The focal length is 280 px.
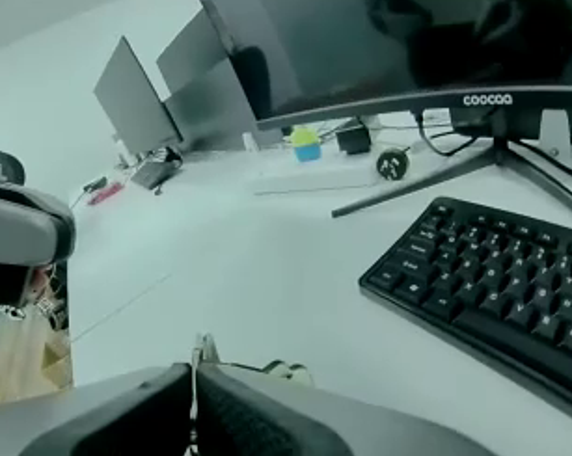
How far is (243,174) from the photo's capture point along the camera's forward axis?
64.1 centimetres

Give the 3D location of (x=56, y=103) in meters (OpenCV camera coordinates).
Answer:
(-2.339, -1.391, 2.169)

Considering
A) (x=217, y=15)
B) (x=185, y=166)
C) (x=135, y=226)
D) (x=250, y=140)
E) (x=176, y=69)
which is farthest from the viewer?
(x=176, y=69)

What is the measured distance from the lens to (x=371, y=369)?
0.19 m

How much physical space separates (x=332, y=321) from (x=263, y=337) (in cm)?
5.9

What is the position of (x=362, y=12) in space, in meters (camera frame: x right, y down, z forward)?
(0.088, -0.208, 0.248)

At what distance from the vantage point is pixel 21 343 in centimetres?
141.6

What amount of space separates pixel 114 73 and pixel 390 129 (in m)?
0.91

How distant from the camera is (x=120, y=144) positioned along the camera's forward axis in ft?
5.12

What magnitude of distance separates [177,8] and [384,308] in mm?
4174

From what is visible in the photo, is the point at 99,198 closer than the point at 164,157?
Yes

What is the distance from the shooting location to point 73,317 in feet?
1.07

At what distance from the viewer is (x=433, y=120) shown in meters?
0.52

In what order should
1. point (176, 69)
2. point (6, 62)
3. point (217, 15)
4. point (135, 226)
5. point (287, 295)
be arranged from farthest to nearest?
point (6, 62) > point (176, 69) > point (135, 226) > point (217, 15) > point (287, 295)

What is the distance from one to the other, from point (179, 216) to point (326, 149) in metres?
0.31

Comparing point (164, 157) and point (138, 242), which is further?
point (164, 157)

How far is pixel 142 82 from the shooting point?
0.71 metres

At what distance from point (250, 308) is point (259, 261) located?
0.07 metres

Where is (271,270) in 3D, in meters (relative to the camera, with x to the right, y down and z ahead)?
(-0.016, 0.047, 0.313)

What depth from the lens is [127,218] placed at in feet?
2.17

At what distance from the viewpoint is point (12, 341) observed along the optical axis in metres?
1.46

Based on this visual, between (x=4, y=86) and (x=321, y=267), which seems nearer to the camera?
(x=321, y=267)

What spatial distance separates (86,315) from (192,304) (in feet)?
0.60
